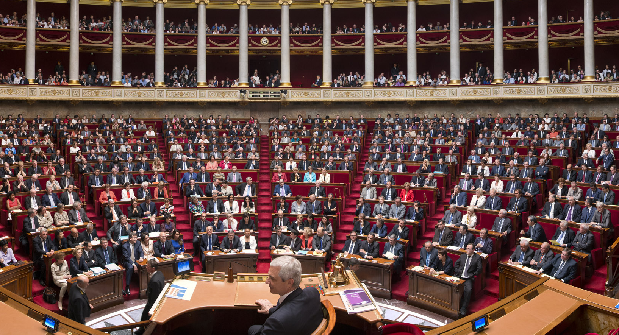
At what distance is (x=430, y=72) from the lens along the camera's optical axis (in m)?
30.1

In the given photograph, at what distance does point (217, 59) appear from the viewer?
1185 inches

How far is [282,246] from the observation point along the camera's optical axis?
13.2 m

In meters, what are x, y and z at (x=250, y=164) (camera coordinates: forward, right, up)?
(18.13, -1.99, 0.10)

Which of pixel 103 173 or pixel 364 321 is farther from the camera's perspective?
pixel 103 173

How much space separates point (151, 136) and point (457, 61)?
48.5 feet

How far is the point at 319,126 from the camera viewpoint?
77.7 feet

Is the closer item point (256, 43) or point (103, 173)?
point (103, 173)

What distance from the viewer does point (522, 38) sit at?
26.2 meters

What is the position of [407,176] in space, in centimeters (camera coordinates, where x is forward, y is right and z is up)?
(1685, 293, -26)

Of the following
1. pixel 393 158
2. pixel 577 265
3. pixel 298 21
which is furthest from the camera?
pixel 298 21

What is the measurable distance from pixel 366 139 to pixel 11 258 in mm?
15333

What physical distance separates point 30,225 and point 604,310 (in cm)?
1097

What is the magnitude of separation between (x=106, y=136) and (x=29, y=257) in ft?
30.9

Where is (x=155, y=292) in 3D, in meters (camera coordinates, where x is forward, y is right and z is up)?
(8.49, -2.43, -1.96)

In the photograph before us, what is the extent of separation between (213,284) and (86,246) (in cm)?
619

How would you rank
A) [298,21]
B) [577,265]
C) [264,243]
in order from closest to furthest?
[577,265], [264,243], [298,21]

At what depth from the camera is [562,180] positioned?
48.0ft

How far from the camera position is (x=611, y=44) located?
2735 cm

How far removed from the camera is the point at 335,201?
50.0 ft

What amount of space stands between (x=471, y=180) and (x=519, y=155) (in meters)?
2.78

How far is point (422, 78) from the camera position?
27.2 m

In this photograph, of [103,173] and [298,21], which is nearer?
[103,173]
